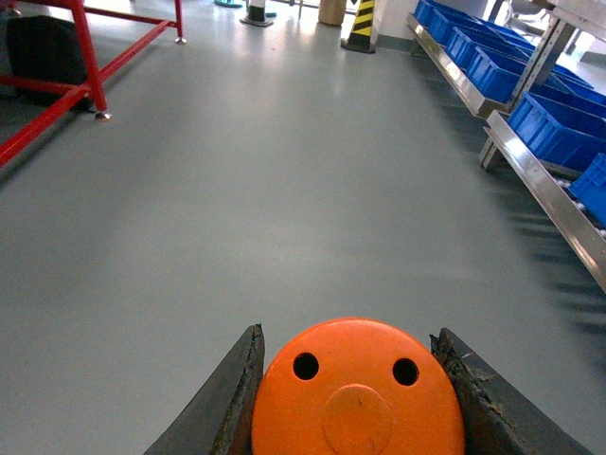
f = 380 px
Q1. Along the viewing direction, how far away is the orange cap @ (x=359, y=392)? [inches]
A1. 2.9

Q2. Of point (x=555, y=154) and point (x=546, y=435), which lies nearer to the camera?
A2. point (x=546, y=435)

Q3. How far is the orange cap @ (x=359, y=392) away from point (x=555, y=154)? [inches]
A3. 75.6

